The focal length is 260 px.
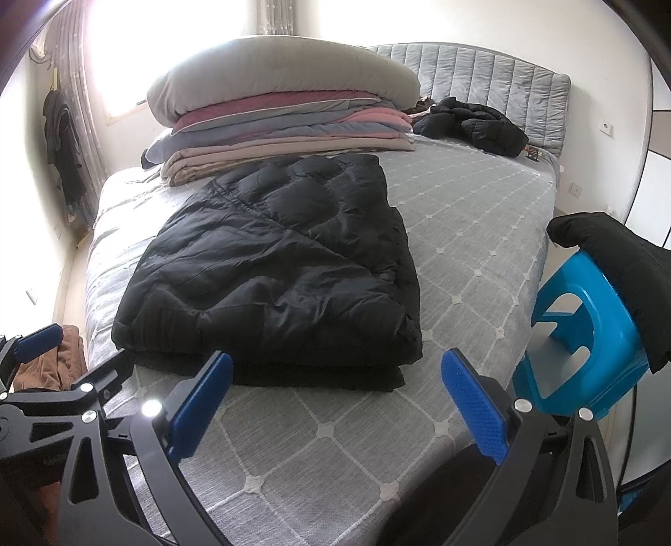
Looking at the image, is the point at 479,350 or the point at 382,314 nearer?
the point at 382,314

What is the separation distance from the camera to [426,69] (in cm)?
123.9

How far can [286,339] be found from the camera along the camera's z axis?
165 millimetres

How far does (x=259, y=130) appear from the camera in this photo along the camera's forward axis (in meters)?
0.677

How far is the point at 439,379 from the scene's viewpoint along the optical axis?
21.9 cm

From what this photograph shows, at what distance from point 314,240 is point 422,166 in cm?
60.1

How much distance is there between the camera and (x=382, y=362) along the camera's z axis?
17.4 centimetres

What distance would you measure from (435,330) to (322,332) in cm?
15.6

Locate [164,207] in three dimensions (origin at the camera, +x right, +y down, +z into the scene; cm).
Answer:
(-44.2, -18.3, 53.6)

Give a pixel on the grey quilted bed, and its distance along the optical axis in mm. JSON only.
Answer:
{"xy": [469, 235], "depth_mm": 408}

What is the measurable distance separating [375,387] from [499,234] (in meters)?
0.389

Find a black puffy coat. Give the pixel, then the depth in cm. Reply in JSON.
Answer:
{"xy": [276, 269], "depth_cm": 19.6}

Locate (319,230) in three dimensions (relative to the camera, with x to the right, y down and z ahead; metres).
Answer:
(-0.015, -0.043, 0.230)

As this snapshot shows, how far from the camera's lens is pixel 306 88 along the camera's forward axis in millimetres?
620

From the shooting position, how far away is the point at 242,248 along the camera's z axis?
203 mm

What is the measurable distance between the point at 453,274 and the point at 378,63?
733 millimetres

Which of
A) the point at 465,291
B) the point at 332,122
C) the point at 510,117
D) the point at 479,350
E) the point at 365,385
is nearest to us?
the point at 365,385

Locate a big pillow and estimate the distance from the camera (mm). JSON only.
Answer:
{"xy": [285, 84], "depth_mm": 588}

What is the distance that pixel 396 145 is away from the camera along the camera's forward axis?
0.773 metres

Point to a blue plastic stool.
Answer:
[587,327]

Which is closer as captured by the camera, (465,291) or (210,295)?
(210,295)
